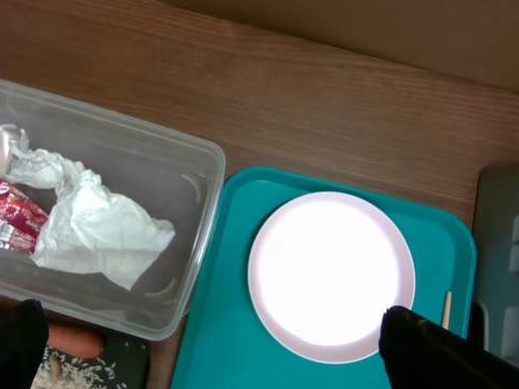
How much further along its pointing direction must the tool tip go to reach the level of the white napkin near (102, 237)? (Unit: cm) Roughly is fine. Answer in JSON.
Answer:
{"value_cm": 25}
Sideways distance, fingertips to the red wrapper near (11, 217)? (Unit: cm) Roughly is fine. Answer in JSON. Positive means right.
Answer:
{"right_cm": -22}
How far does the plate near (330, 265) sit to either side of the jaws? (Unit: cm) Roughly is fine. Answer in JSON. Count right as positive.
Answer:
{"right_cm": 13}
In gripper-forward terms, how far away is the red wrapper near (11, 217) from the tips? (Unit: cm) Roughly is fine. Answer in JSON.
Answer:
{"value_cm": 26}
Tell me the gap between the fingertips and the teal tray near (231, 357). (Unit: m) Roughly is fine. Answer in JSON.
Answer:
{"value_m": 0.33}
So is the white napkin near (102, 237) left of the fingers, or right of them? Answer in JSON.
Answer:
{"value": "left"}
